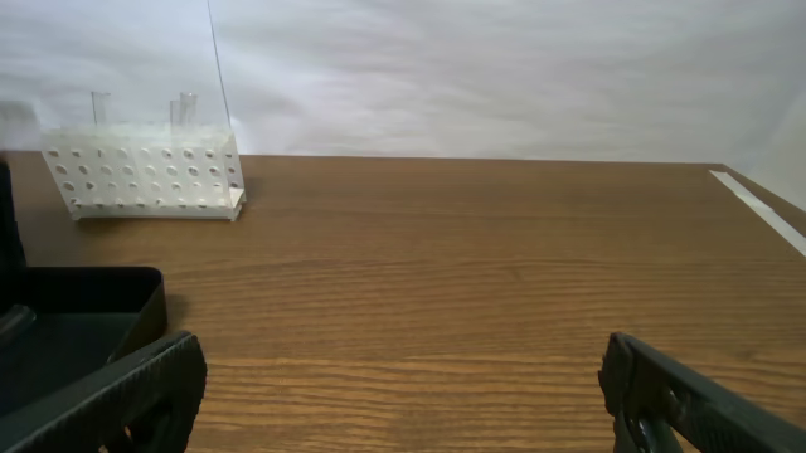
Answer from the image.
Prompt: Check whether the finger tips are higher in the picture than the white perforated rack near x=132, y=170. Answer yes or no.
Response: No.

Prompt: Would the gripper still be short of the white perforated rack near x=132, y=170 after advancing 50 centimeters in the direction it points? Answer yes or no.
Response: No.

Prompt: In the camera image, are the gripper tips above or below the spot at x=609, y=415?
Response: Above.

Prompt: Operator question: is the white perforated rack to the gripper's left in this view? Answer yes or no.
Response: Yes.

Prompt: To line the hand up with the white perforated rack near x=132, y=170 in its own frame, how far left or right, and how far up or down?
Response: Left: 28.8 centimeters, then down: 7.4 centimeters.

